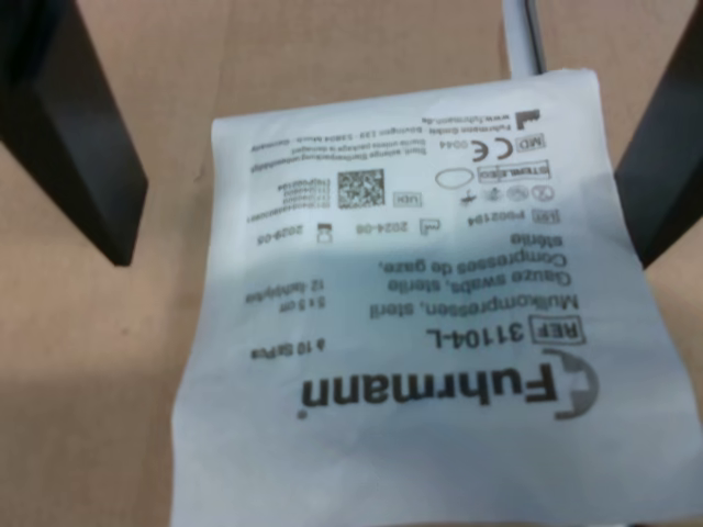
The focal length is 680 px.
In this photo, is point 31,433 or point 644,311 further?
point 31,433

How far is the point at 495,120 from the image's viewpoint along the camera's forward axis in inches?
4.82

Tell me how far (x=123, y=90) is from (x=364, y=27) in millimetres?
64

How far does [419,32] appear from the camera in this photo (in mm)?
175

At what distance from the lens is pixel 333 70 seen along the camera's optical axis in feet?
0.559

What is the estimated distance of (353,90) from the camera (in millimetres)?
166

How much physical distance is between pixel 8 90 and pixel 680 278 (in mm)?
118

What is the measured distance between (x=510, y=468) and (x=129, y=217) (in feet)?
0.237

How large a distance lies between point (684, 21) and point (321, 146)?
0.106 m

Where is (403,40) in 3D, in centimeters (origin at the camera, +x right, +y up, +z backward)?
(1.3, 5.7, -17.4)

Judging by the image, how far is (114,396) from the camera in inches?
5.07

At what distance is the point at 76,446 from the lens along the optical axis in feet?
0.408

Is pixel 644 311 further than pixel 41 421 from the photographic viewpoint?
No

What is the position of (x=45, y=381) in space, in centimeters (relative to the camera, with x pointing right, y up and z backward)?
(-5.9, -2.3, -13.2)

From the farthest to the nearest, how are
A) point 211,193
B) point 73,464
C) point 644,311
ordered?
point 211,193 > point 73,464 > point 644,311

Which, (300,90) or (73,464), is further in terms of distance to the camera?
(300,90)

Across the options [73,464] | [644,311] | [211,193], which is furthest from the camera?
[211,193]

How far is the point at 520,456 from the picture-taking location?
8.9 cm

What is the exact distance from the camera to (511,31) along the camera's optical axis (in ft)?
0.565

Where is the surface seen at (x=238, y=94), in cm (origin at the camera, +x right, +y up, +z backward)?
(-2.9, 4.2, -16.9)

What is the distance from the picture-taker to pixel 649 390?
9.1 cm

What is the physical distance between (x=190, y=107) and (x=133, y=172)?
0.056 meters
